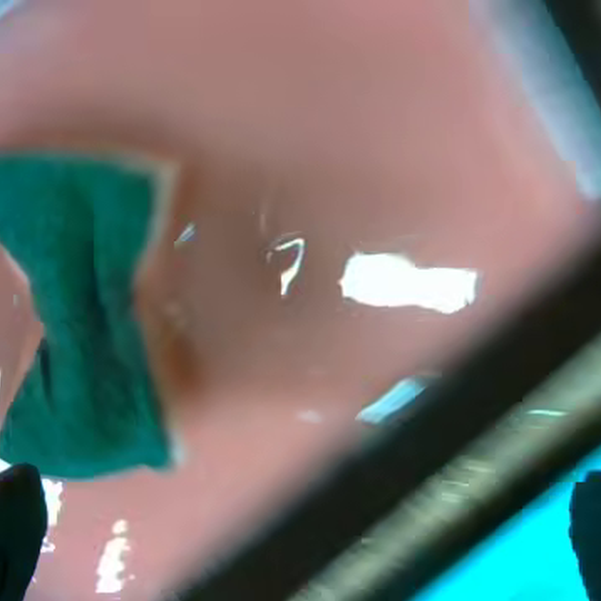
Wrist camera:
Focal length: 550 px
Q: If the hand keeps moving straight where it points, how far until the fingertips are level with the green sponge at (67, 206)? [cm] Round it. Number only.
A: 6
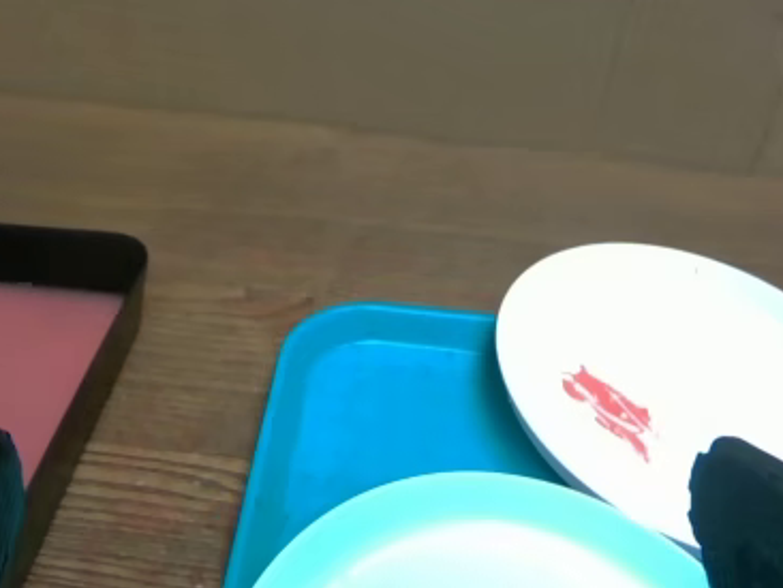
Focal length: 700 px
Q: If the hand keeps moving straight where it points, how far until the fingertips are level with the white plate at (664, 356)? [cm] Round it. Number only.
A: 23
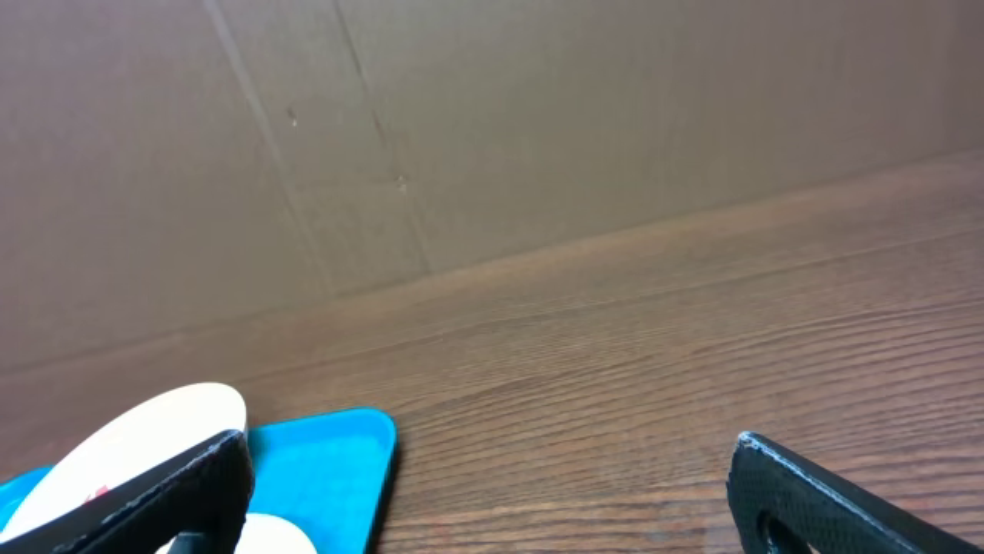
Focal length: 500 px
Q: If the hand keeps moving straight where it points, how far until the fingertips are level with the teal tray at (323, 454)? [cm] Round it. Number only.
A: 22
